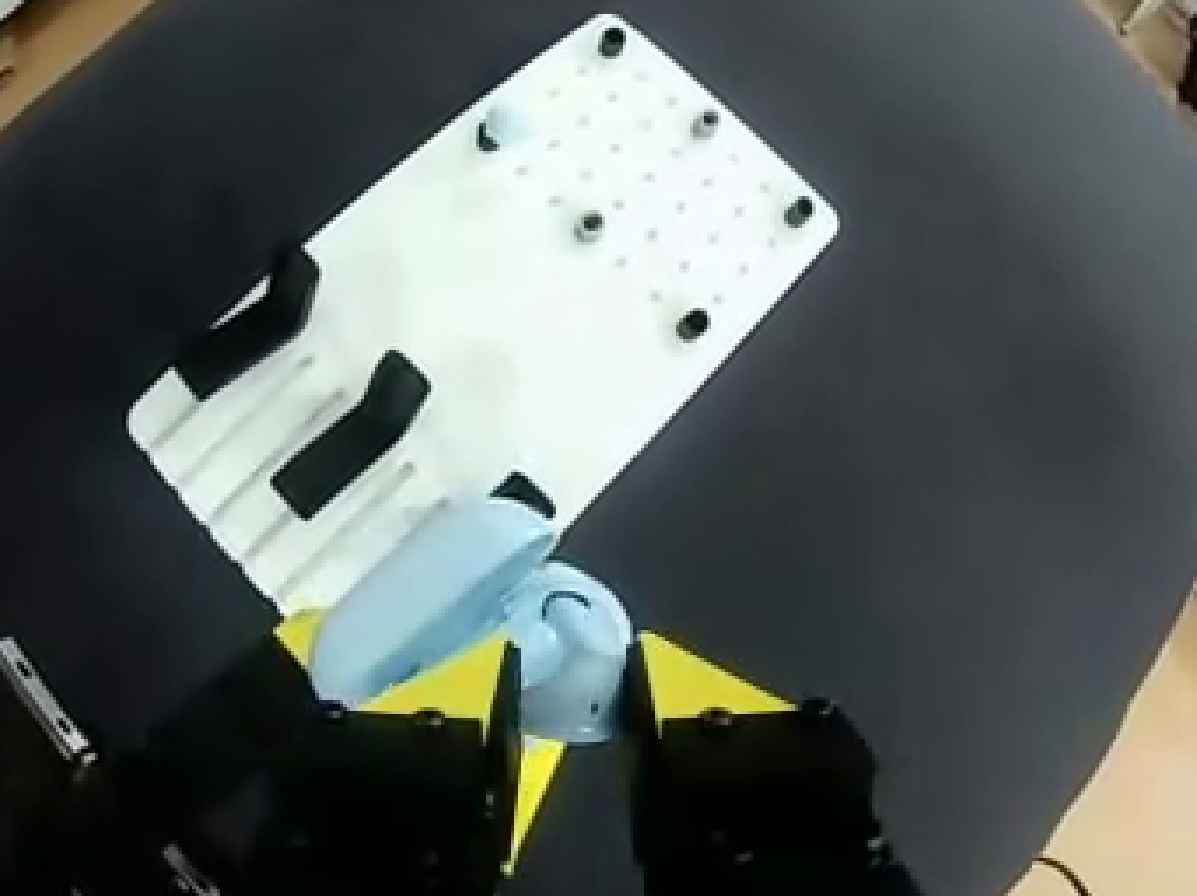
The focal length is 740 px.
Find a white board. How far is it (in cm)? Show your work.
Pixel: (551, 351)
Endpoints: (359, 198), (616, 475)
Span in pixels = √((616 - 359)² + (475 - 198)²) = 378 px
True span ≈ 15.9 cm
Depth = focal length × true span / span in pixels = 740 × 15.9 / 378 = 31.1 cm
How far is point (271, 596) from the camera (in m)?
0.258
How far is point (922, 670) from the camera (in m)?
0.304
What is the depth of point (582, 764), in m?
0.270
